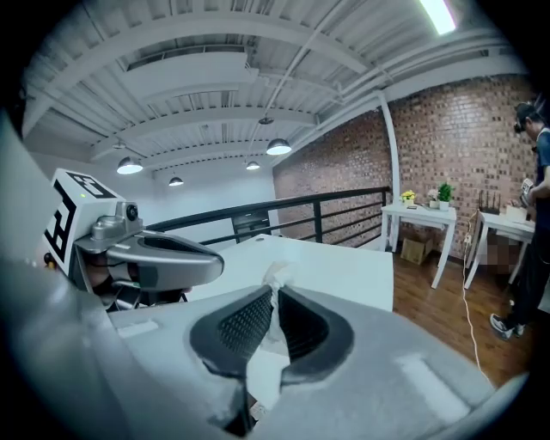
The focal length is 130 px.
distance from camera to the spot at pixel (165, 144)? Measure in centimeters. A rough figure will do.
277
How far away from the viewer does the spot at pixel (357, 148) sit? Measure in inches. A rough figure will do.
81
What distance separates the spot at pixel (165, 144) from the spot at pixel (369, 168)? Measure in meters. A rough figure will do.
5.09
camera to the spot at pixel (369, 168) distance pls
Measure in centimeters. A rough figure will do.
195
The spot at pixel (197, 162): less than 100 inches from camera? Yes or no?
No
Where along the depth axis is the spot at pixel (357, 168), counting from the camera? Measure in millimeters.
2167
